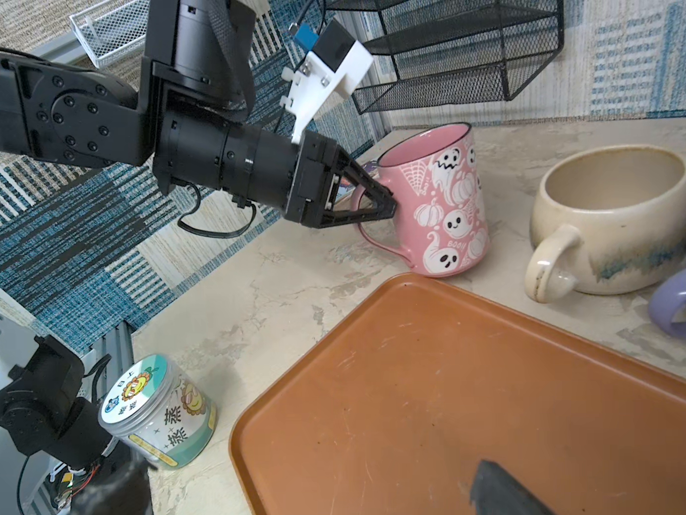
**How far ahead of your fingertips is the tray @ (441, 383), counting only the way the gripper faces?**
16.0 cm

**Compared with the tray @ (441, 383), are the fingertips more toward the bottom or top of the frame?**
bottom

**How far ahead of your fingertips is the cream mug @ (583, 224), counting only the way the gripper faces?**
17.0 cm

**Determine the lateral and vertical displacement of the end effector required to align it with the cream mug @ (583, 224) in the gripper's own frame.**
right by 19.7 cm; up by 2.1 cm

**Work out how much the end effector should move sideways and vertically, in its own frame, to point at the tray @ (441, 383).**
right by 11.3 cm; down by 10.5 cm

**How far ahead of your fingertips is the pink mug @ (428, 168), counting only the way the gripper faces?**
23.8 cm

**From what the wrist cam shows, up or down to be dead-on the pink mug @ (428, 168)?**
up

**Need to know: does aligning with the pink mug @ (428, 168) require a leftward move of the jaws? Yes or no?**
no

